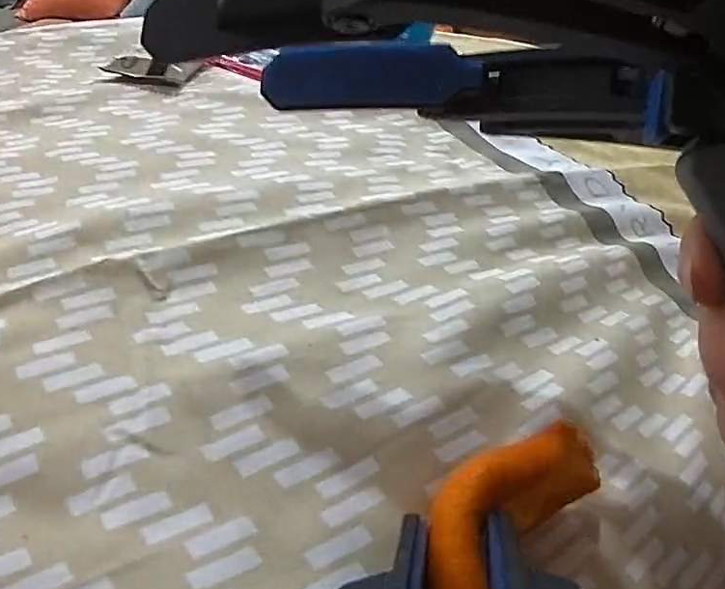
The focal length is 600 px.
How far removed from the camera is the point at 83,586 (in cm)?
9.4

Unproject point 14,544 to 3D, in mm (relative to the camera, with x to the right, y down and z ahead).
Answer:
(-71, 45, 95)

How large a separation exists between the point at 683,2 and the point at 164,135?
20.9 centimetres

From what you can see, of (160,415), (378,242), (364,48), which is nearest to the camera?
(160,415)

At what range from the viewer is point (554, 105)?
5.85 inches

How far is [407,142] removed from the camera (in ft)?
0.927

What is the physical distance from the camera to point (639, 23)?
0.277ft

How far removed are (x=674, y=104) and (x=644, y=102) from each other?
3.1cm

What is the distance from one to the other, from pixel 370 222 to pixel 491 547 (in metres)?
0.136

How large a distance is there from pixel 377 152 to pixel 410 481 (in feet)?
0.561

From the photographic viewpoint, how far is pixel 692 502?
0.141m

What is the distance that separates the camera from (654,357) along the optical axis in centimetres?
19.2

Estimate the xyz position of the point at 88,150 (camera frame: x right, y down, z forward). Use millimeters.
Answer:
(-110, -59, 214)

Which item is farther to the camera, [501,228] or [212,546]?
[501,228]

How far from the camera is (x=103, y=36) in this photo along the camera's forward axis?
1.010 feet

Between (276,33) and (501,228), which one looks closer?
(276,33)

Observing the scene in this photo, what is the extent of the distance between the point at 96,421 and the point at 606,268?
0.198 metres

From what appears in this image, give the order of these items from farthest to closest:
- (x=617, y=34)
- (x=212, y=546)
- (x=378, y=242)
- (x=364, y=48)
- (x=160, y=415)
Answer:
(x=378, y=242), (x=364, y=48), (x=160, y=415), (x=212, y=546), (x=617, y=34)

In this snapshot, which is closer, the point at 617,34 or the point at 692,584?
the point at 617,34

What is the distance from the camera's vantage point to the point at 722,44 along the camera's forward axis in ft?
0.253

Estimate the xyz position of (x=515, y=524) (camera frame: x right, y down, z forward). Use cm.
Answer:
(3.1, 4.8, 11.4)

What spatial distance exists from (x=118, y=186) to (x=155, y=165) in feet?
0.066

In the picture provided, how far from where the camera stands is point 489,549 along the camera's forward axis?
3.91 inches
